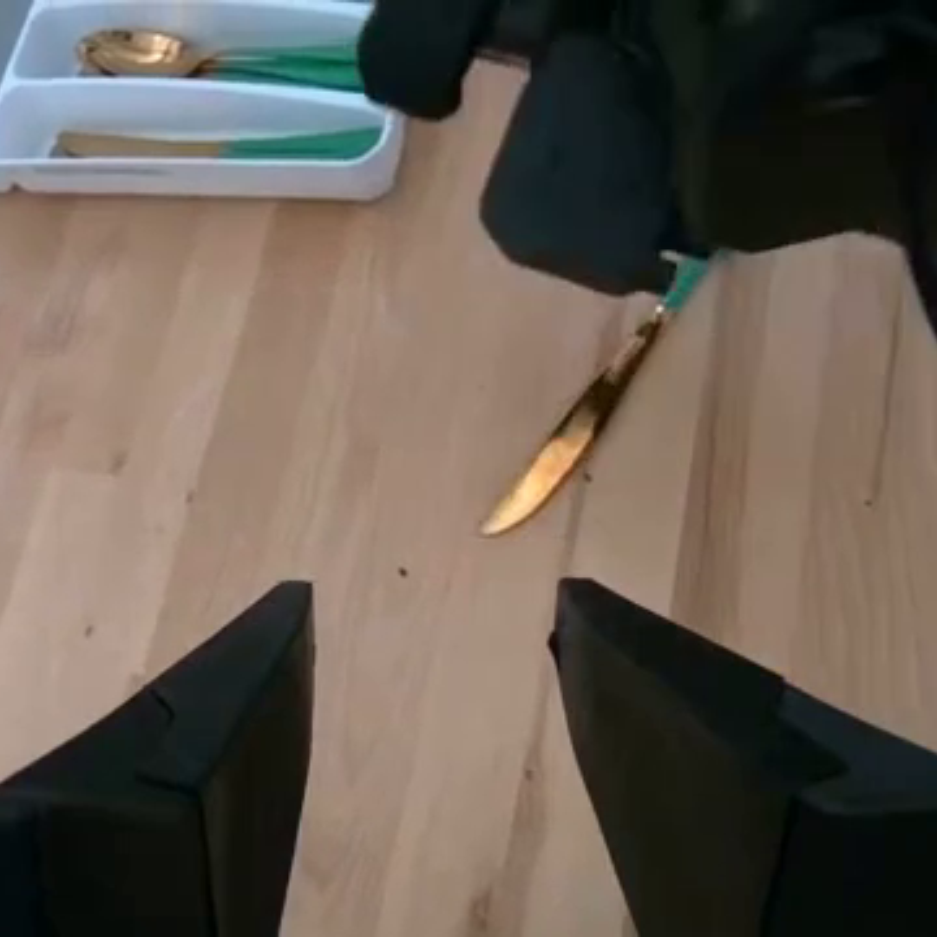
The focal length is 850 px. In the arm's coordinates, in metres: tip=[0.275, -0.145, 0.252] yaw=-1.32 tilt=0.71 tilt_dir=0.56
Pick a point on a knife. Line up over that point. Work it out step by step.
Knife: pixel (579, 443)
Spot straight below the gripper: (539, 715)
Offset right in the image ≈ 0.026 m
Offset up in the image ≈ 0.118 m
Image right, in the arm's axes = (cos(yaw), sin(yaw)) = (cos(-1.32), sin(-1.32)) = (0.248, -0.969)
Image up, in the arm's axes = (-sin(yaw), cos(yaw)) = (0.969, 0.248)
Move = offset right · image right + offset up · image up = 0.026 · (0.248, -0.969) + 0.118 · (0.969, 0.248) = (0.121, 0.004) m
Target = tip + move = (0.275, -0.145) + (0.121, 0.004) = (0.396, -0.141) m
Length of the move = √(0.121² + 0.004²) = 0.121 m
Lined up before moving (within 0.02 m)? 0.121 ≥ 0.02, so no
